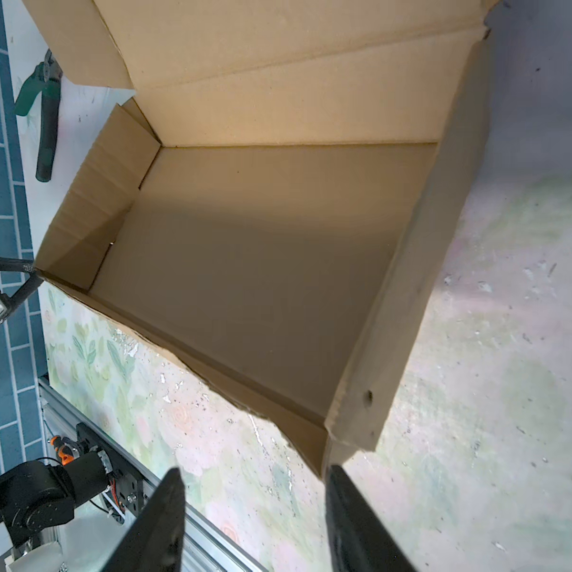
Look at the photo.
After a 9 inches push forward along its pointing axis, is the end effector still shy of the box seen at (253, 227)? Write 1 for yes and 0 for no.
0
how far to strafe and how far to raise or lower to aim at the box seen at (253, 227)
Right 0.1 inches, up 1.2 inches
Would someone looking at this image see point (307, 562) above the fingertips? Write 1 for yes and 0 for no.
0
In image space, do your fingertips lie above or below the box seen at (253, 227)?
Below
